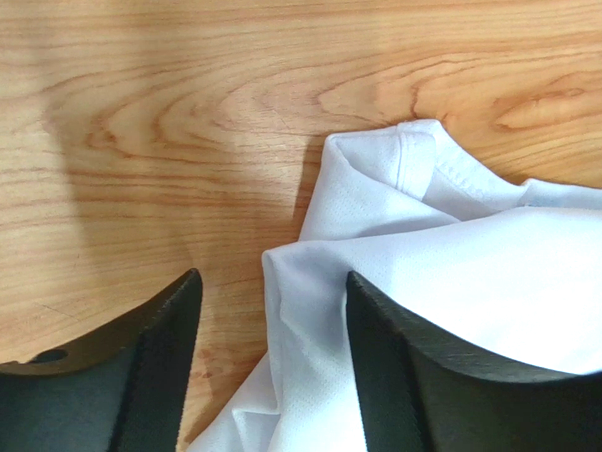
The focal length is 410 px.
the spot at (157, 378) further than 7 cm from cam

yep

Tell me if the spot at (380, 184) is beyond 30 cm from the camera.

nope

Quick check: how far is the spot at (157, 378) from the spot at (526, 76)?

Around 18.0 cm.

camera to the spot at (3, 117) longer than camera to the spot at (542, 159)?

nope

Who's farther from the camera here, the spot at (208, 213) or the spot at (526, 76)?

The spot at (526, 76) is the more distant one.

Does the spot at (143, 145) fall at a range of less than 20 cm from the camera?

yep

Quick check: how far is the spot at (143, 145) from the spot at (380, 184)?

My estimate is 8.2 cm.

